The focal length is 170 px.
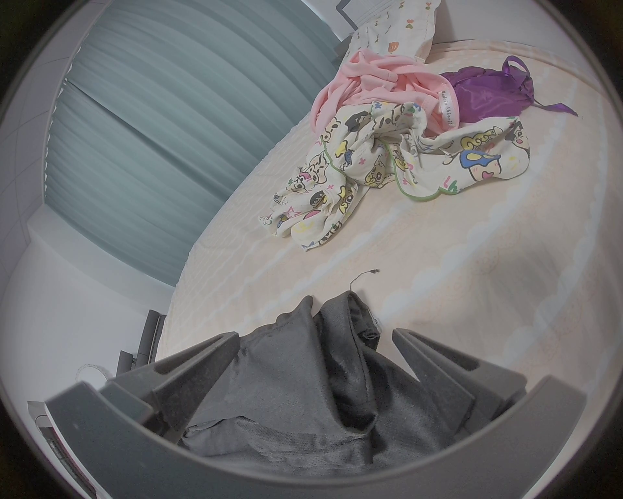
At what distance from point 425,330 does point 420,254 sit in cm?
6.1

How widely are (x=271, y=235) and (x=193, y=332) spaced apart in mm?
377

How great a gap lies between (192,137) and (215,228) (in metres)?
0.887

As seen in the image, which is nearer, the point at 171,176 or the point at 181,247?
the point at 171,176

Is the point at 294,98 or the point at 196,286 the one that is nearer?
the point at 196,286

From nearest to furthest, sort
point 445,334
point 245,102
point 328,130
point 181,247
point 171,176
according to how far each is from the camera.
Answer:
point 445,334 < point 328,130 < point 245,102 < point 171,176 < point 181,247

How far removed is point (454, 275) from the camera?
10.0 cm

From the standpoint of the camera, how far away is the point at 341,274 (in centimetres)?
17.2

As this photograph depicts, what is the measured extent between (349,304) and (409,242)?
0.077 metres

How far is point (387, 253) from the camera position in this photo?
148mm

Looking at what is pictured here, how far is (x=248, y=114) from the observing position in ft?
3.340

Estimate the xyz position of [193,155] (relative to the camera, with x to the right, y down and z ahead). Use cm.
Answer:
(-97.3, -78.1, 110.3)

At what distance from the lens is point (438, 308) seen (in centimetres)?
9.8

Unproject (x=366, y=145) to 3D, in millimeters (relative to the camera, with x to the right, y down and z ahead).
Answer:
(57, -107, 151)

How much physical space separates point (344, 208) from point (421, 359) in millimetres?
164

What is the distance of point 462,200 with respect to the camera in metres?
0.116

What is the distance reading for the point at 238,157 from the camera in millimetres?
1223

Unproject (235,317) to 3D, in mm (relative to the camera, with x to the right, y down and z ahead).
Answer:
(-134, 118, 270)

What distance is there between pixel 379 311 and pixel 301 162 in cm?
42.1

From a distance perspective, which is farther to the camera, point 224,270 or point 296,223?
point 224,270

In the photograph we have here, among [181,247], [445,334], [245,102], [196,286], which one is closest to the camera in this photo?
[445,334]

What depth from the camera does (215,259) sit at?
0.530 metres

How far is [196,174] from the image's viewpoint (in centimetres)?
121.9
